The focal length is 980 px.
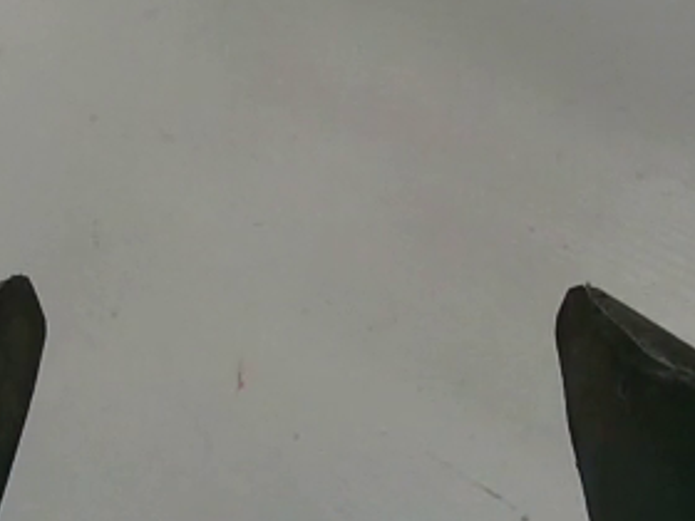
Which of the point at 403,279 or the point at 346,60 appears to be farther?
the point at 346,60

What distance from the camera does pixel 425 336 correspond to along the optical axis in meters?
0.371

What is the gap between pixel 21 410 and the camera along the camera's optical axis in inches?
5.79

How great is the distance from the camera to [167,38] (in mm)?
429

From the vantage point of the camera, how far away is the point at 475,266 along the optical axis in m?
0.371

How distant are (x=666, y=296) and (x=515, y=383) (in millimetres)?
62

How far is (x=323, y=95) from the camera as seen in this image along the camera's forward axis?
0.402m

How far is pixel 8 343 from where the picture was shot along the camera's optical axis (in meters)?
0.137

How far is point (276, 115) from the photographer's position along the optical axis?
406 mm

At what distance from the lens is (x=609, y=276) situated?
356mm

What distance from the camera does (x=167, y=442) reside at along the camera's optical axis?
0.392 meters

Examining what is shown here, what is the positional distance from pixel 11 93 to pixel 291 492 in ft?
0.743

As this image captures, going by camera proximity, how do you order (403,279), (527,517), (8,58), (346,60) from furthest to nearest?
(8,58)
(346,60)
(403,279)
(527,517)

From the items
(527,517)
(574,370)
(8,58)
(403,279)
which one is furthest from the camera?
(8,58)

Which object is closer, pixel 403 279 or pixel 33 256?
pixel 403 279

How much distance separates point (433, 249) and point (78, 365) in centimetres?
15.7

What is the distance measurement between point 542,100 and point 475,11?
0.158 feet

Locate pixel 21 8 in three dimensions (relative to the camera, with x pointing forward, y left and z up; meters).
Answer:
(0.456, 0.156, 0.120)

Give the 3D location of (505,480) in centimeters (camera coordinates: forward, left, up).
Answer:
(35.3, -5.6, -7.8)

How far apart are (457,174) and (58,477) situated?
204 millimetres

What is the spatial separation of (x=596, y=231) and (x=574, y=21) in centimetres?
8.5

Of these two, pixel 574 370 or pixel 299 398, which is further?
pixel 299 398

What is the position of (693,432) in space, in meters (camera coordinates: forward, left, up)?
(0.098, -0.034, -0.017)
